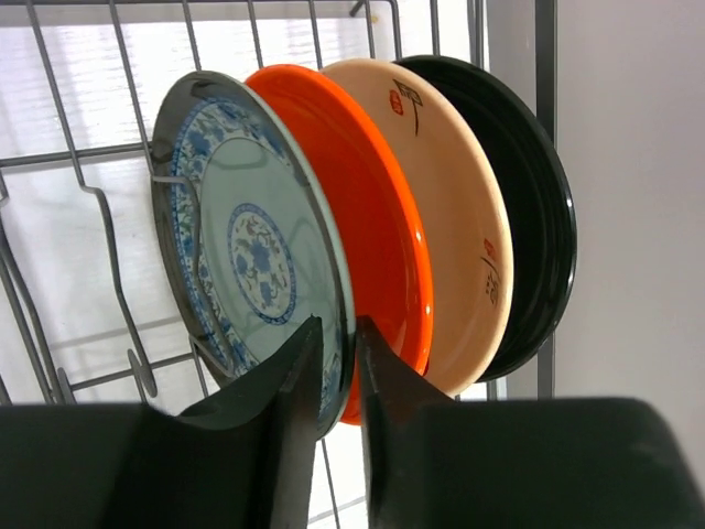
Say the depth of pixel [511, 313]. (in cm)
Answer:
Pixel [511, 313] sits about 17.2 cm away.
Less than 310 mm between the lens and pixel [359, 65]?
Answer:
Yes
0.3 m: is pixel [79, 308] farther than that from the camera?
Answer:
No
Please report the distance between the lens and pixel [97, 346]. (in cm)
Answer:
It's about 23.6 cm away.
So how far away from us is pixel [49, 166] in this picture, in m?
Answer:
0.209 m.
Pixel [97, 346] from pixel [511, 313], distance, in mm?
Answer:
It comes to 214 mm.
